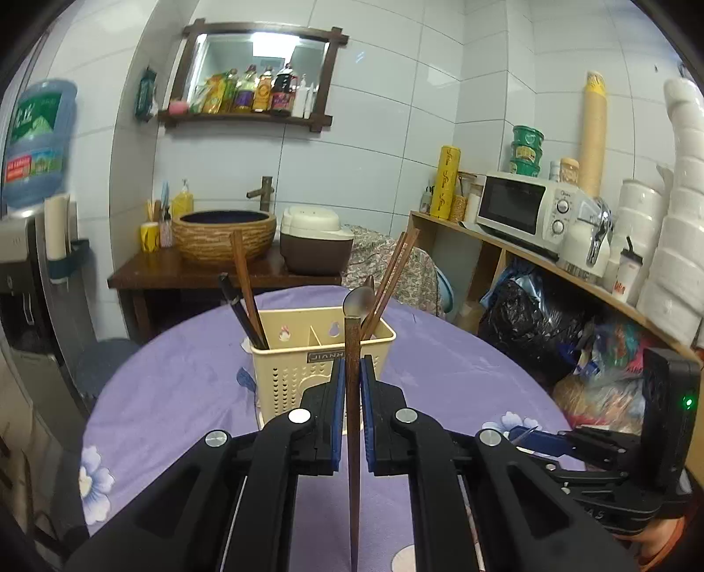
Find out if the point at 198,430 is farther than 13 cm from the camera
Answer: yes
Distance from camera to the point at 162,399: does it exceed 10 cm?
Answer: yes
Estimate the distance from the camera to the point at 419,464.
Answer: The depth is 6.0 cm.
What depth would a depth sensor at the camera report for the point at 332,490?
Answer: I'd say 23.9 cm.
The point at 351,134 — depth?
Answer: Maybe 109.9 cm.
